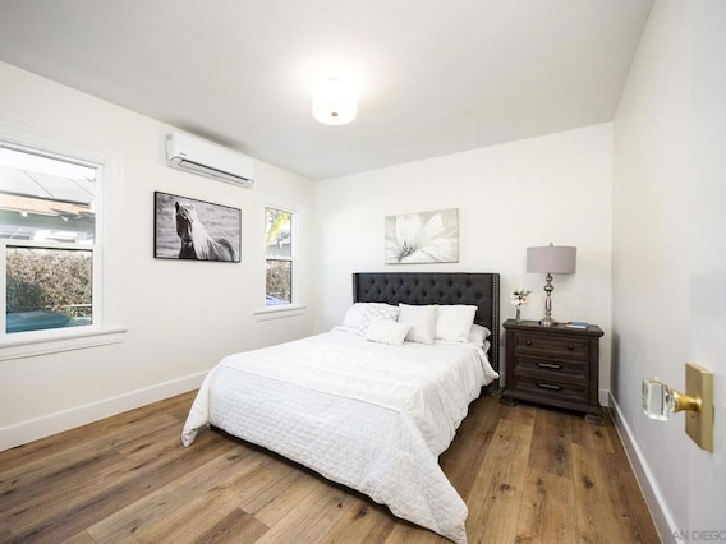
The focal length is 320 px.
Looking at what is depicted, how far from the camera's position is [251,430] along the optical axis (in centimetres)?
209

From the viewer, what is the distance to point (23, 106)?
2156 mm

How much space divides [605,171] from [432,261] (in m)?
1.76

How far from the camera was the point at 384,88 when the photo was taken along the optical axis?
7.89ft

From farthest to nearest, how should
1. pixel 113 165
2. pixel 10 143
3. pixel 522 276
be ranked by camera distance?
1. pixel 522 276
2. pixel 113 165
3. pixel 10 143

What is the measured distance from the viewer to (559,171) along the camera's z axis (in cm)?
317

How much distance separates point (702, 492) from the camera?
21.0 inches

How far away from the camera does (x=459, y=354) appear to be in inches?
101

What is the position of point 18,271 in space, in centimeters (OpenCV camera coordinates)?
(-243, 0, 219)

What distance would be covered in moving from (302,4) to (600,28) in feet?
5.42

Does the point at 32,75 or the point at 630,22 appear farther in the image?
the point at 32,75

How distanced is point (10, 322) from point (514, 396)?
3.94 meters

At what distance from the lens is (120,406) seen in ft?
8.67

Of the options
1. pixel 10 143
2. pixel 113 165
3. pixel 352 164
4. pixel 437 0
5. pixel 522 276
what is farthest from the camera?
pixel 352 164

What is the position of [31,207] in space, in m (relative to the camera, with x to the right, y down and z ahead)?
(-2.40, -0.47, 2.25)

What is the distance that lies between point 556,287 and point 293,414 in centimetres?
267

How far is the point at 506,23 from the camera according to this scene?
181 cm

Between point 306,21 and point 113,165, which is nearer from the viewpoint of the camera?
point 306,21

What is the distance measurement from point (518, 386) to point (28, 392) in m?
3.80

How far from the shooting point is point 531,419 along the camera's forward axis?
8.74ft

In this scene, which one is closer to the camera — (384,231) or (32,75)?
(32,75)

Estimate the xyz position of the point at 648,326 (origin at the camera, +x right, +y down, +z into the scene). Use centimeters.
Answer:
(151, 29, 178)

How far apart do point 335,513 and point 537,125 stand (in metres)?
3.39
